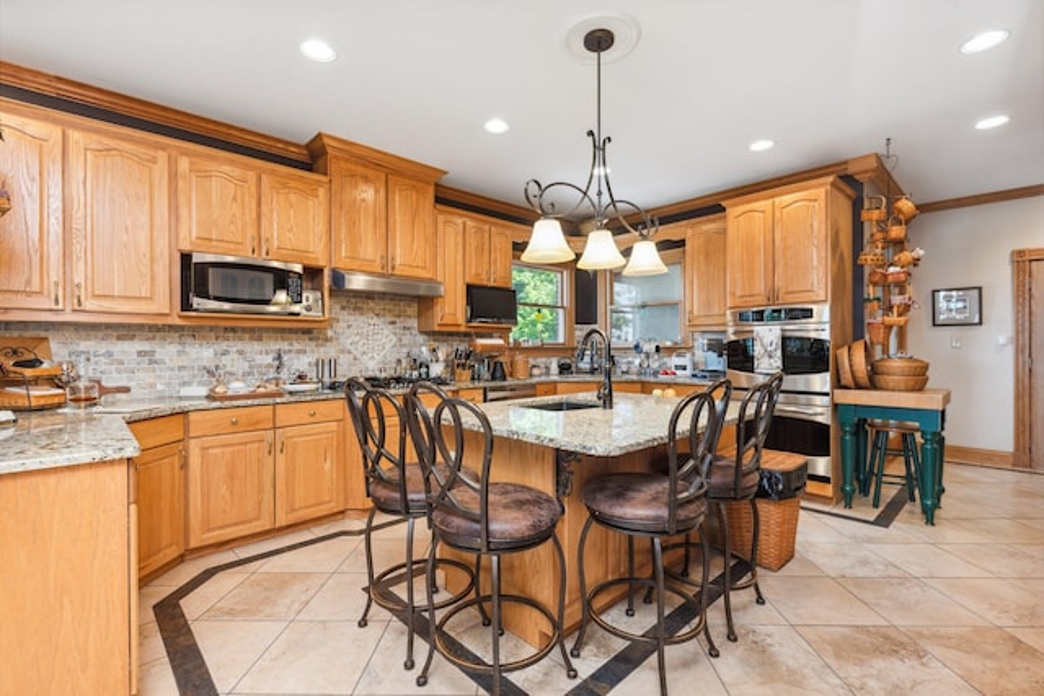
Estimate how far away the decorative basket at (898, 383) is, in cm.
345.9
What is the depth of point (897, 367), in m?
3.455
